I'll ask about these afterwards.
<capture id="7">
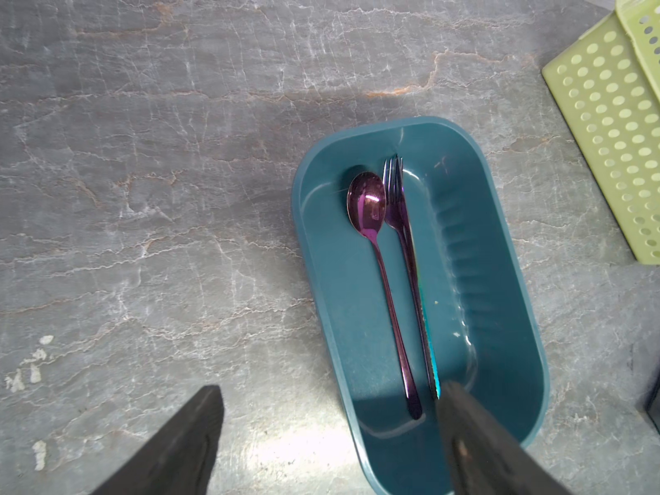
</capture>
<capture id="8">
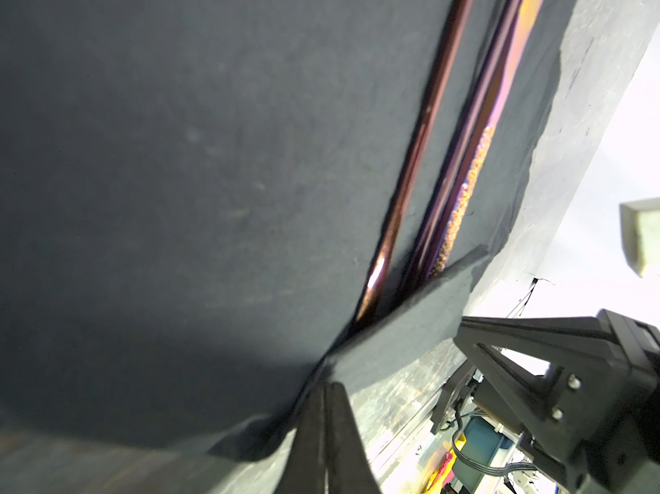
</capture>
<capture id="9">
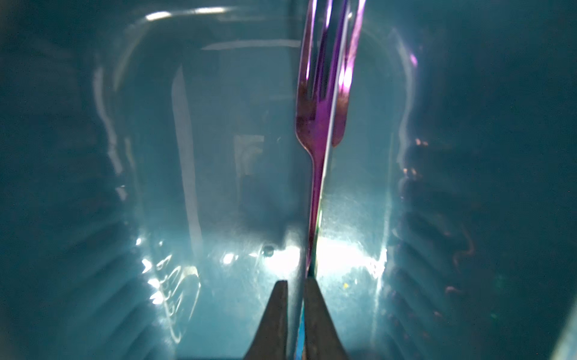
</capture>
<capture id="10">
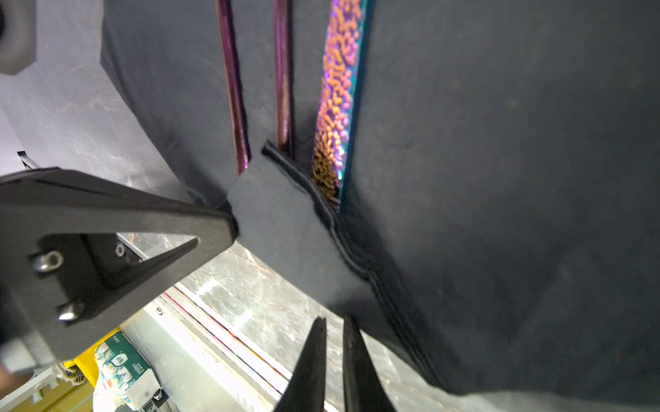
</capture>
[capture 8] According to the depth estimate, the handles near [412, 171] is 0.080 metres from the camera.
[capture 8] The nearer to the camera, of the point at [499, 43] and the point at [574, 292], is the point at [499, 43].
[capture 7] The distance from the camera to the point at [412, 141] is 0.238 metres.
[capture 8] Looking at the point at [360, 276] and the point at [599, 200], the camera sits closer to the point at [360, 276].
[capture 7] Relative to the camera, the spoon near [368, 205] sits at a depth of 0.241 metres.
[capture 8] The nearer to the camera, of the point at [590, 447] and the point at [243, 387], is the point at [243, 387].
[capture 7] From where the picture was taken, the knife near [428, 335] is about 0.253 metres away.
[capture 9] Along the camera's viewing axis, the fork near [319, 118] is 0.092 metres out.
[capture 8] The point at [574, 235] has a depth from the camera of 0.504 metres.
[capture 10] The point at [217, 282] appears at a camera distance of 0.168 metres.
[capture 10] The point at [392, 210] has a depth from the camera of 0.074 metres.
